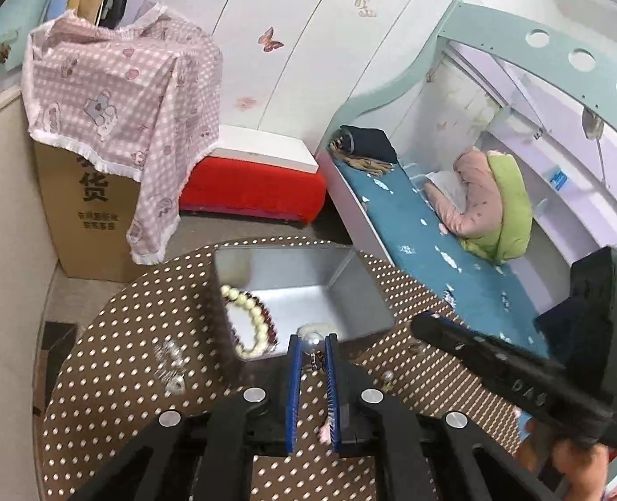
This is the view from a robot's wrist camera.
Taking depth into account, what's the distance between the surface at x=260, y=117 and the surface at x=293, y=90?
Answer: approx. 227 mm
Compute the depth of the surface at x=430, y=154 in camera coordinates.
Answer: approx. 1784 mm
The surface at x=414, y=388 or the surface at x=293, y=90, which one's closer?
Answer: the surface at x=414, y=388
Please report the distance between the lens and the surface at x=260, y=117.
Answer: approx. 1348 mm
